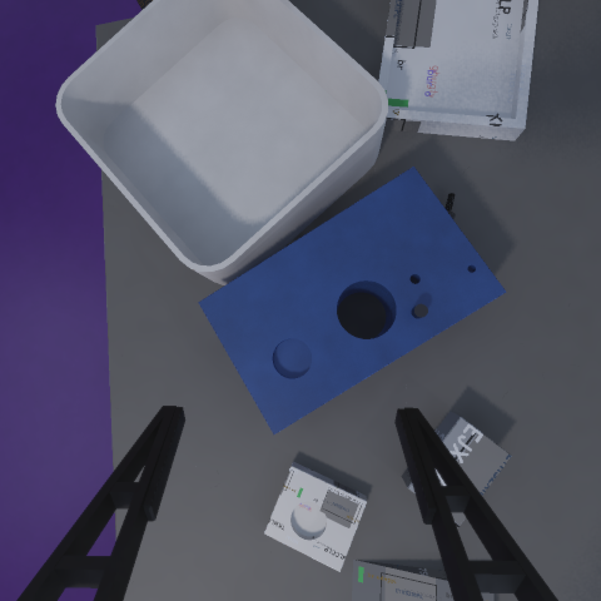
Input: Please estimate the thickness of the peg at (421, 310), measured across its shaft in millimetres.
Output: 10 millimeters
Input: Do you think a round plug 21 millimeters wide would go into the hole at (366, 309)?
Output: yep
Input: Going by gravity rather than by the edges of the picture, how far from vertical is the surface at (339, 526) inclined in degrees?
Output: 90 degrees
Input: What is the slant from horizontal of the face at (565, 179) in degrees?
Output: 0 degrees
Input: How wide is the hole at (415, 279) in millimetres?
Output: 8 millimeters
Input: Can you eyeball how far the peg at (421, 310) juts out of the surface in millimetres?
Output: 11 millimeters
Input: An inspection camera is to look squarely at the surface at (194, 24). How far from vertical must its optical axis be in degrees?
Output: 90 degrees
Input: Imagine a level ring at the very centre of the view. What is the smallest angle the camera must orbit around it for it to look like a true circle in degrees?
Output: 9 degrees
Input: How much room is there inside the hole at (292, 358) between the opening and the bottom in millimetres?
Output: 6 millimeters
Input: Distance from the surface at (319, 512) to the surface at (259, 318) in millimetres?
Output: 177 millimeters
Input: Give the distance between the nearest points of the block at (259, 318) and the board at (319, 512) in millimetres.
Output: 36 millimeters
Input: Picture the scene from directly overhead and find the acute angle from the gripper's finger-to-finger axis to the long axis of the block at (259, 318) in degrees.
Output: 32 degrees
